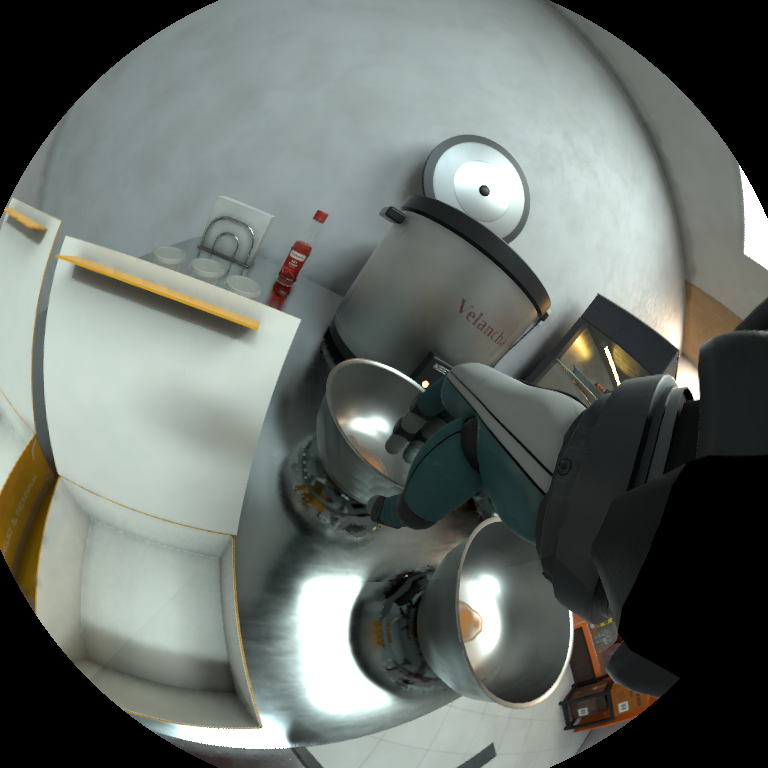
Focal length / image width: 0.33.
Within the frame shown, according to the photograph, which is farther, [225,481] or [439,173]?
[439,173]

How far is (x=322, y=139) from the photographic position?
16.48 inches

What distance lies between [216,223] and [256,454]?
529 mm

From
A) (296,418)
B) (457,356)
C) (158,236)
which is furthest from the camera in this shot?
(158,236)

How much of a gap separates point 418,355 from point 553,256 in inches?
31.05

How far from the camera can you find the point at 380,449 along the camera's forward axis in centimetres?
30.8

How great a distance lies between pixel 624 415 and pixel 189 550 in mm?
216

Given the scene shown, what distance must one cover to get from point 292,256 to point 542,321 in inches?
36.58

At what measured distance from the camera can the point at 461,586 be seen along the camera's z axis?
0.665ft

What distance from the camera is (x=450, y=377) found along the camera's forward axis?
0.128 m

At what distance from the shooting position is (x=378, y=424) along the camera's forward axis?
32.6 cm

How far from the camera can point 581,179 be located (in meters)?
0.494

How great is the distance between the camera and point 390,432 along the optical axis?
0.327 meters

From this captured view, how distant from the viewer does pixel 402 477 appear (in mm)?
285

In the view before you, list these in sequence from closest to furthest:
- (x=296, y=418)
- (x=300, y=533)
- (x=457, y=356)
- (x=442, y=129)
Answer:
(x=300, y=533)
(x=296, y=418)
(x=457, y=356)
(x=442, y=129)

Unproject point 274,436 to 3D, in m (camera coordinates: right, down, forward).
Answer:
(-0.109, 0.052, 0.230)

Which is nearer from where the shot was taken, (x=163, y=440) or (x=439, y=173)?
(x=163, y=440)

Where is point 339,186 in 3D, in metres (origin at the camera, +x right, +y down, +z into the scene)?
(-0.118, -0.522, 0.516)

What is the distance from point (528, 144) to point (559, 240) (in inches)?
14.54

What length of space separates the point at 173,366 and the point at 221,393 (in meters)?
0.022

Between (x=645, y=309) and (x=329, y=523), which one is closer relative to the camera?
(x=329, y=523)

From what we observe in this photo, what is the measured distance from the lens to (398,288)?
0.348 meters

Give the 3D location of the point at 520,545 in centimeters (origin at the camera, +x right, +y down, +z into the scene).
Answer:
(15.5, 18.3, 21.5)
